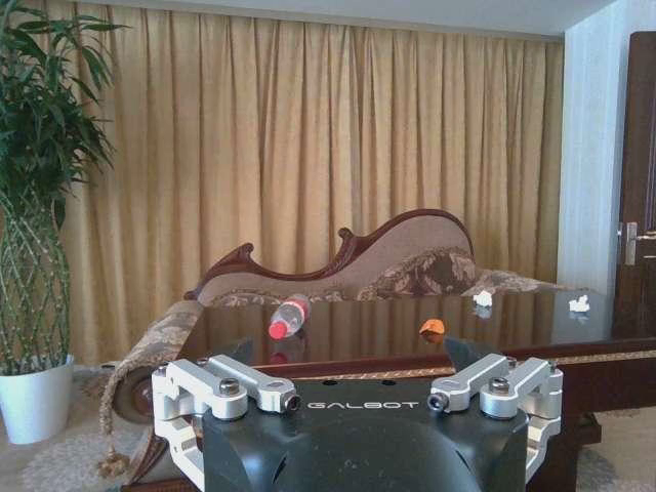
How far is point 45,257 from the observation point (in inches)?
76.14

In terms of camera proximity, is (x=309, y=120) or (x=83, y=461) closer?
(x=83, y=461)

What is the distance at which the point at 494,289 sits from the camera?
6.233 feet

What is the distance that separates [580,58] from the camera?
2.55 meters

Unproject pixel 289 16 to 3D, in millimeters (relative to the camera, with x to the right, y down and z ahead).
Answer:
(-263, -1553, 2664)

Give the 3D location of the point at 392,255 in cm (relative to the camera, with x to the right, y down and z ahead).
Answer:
(36.3, 2.8, 234.6)

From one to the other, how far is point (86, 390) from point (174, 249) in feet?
3.29

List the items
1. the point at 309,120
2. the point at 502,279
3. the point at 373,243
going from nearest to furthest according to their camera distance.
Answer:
the point at 502,279 < the point at 373,243 < the point at 309,120

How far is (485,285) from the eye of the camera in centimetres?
208.6

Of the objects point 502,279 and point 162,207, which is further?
point 162,207

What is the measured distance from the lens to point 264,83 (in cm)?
271.6

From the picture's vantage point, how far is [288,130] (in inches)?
109.41

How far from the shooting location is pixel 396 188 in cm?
299.0

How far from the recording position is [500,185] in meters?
3.10

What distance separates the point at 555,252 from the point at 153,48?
331.2 centimetres

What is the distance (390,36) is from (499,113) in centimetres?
101.2

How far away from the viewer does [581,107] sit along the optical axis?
2.55m

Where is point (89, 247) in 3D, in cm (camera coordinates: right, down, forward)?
(-153.5, -2.2, 257.4)

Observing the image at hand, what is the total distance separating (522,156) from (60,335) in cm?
330.7

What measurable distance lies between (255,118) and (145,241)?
1100 millimetres

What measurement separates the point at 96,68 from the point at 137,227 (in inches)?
37.85

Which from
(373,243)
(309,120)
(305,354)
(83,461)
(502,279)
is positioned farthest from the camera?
(309,120)

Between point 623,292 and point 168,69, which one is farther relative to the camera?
point 168,69
